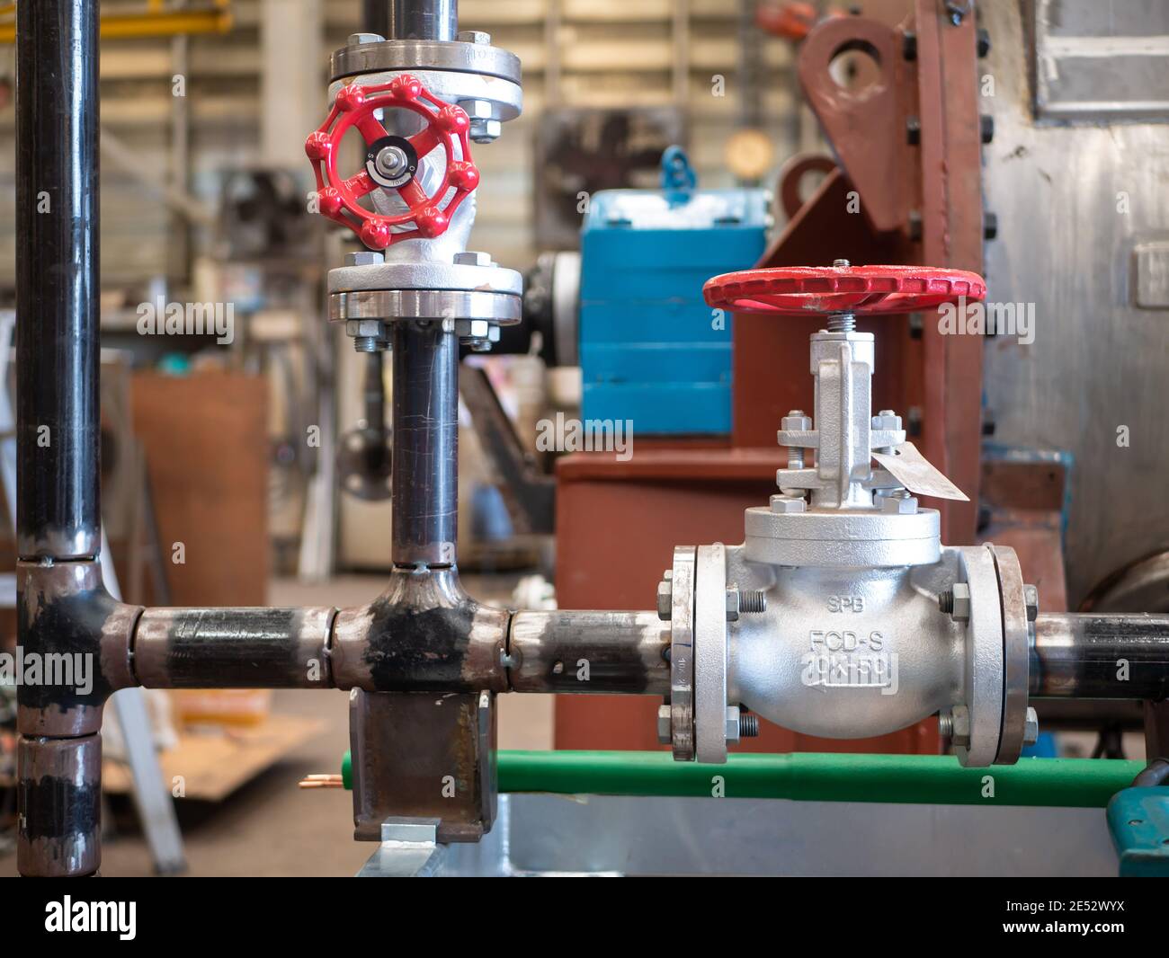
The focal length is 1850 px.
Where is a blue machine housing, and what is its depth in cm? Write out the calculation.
Pixel: (662, 300)
Opposite edges: (643, 433), (682, 153)
Apparent size = √((682 - 643)² + (433 - 153)²) = 283 px
Actual size ≈ 32.1 cm
Distance from the camera = focal length × actual size / apparent size = 1850 × 32.1 / 283 = 209.8 cm
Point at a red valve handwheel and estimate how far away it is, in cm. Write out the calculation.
Pixel: (841, 290)
Opposite edges: (702, 292), (986, 285)
Apparent size = √((986 - 702)² + (292 - 285)²) = 284 px
Actual size ≈ 19.8 cm
Distance from the camera = focal length × actual size / apparent size = 1850 × 19.8 / 284 = 129.0 cm
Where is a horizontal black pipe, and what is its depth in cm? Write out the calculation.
Pixel: (234, 647)
Opposite edges: (133, 650), (327, 647)
Apparent size = √((327 - 133)² + (650 - 647)²) = 194 px
Actual size ≈ 14.6 cm
Distance from the camera = focal length × actual size / apparent size = 1850 × 14.6 / 194 = 139.2 cm
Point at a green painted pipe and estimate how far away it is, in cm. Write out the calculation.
Pixel: (815, 775)
Opposite edges: (342, 769), (1130, 781)
Apparent size = √((1130 - 342)² + (781 - 769)²) = 788 px
Actual size ≈ 64.0 cm
Distance from the camera = focal length × actual size / apparent size = 1850 × 64.0 / 788 = 150.3 cm
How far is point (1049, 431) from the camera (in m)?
1.797
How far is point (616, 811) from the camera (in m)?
1.566
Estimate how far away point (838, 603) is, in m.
1.347
